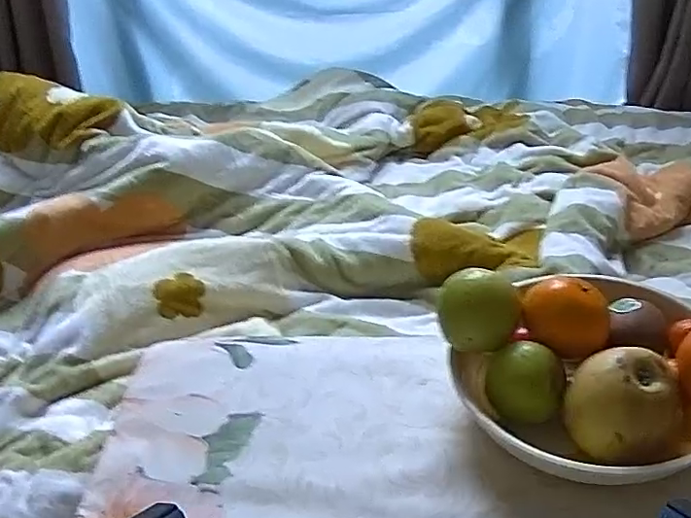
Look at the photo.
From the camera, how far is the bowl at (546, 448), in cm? About 42.0 centimetres.
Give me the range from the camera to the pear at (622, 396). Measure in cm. Depth: 38.3 centimetres.
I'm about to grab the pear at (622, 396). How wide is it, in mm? Looks like 67 millimetres.
